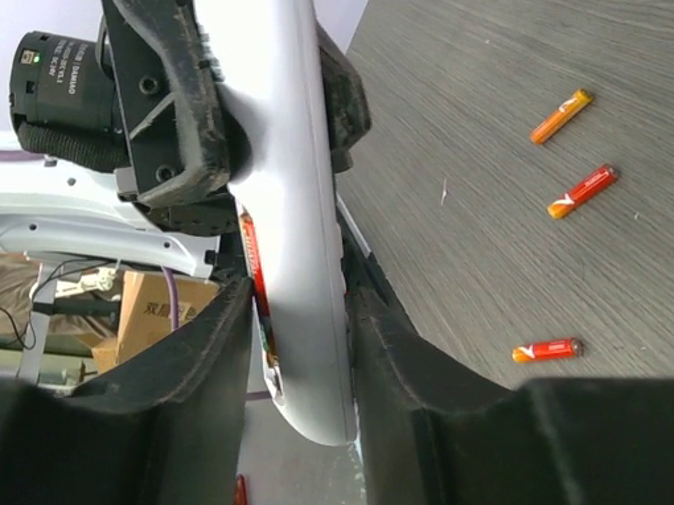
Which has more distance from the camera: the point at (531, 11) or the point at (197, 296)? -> the point at (197, 296)
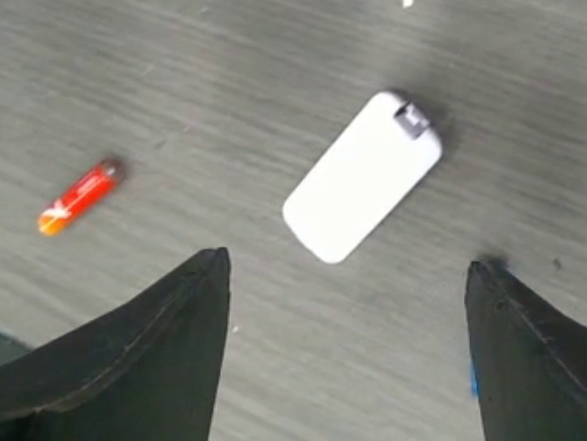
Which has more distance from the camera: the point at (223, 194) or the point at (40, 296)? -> the point at (40, 296)
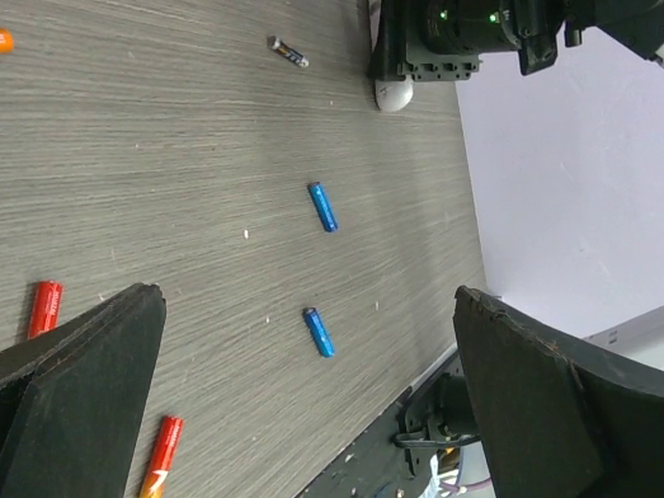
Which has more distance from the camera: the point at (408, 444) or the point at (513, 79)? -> the point at (513, 79)
